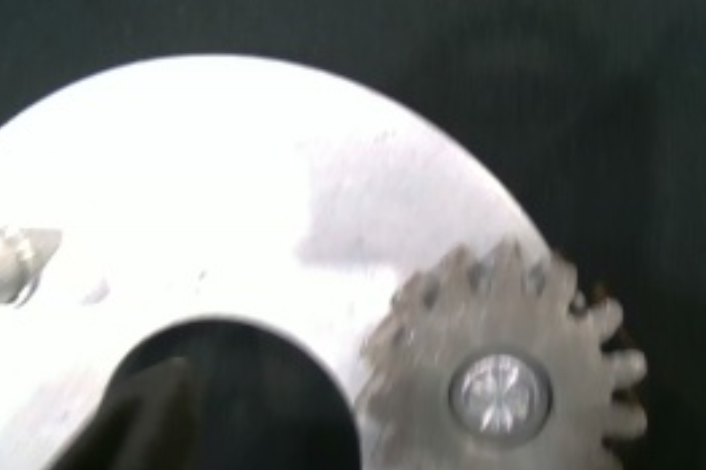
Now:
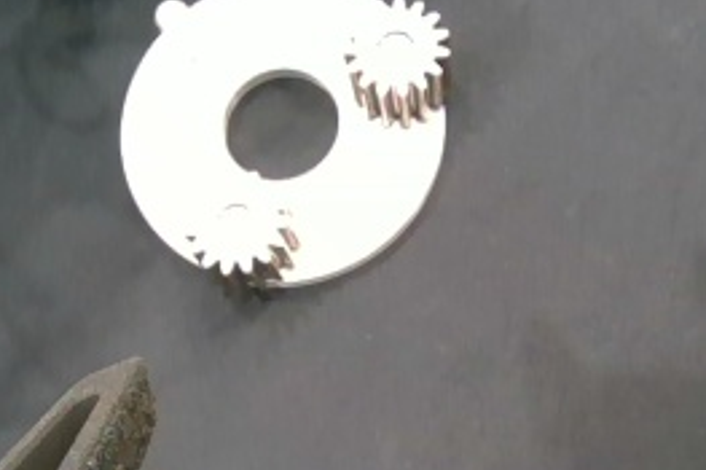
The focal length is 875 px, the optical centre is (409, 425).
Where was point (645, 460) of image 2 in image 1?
out of view
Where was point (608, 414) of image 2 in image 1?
out of view
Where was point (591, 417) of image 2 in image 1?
out of view
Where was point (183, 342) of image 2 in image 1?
out of view
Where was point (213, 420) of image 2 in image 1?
out of view
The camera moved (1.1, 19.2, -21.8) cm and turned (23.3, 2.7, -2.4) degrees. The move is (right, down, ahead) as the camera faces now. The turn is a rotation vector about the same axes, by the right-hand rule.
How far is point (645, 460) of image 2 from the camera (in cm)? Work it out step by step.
Match in image 1: out of view, so can't triangulate
Depth ~ 34.2 cm
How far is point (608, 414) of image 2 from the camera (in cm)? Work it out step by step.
Match in image 1: out of view, so can't triangulate
Depth ~ 34.6 cm
